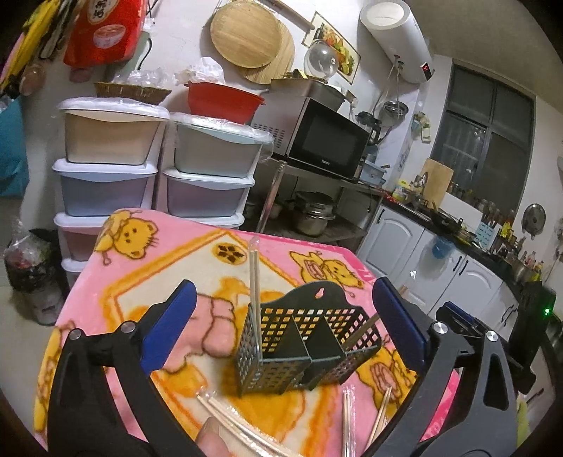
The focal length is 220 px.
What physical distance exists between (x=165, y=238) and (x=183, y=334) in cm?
27.8

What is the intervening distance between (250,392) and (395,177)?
2184 mm

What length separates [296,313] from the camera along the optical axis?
0.263m

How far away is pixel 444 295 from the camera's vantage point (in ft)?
4.144

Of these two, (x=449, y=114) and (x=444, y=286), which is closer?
(x=444, y=286)

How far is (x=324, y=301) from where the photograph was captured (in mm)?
271

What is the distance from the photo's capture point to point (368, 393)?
0.261 metres

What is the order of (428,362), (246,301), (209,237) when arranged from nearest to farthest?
1. (428,362)
2. (246,301)
3. (209,237)

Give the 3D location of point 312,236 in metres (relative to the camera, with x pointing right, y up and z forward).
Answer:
(0.175, -0.067, 1.201)

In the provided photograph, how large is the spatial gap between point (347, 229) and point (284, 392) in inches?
57.69

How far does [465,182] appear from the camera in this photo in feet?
5.251

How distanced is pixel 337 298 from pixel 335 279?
31.8cm

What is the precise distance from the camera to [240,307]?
0.380 meters

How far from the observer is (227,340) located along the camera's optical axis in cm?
30.1

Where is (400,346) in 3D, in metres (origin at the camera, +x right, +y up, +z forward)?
(0.052, -0.053, 0.072)

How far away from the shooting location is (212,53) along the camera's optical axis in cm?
69.3

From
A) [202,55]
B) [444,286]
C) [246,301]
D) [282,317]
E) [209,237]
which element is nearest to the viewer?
[282,317]

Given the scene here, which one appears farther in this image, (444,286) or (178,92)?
(444,286)

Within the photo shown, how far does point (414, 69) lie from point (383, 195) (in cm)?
121.6

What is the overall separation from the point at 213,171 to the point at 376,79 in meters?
1.714

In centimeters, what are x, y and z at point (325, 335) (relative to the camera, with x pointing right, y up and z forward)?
(6.0, -15.1, 26.2)

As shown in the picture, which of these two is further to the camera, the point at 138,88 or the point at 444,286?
the point at 444,286

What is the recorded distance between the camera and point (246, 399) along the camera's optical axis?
216 mm
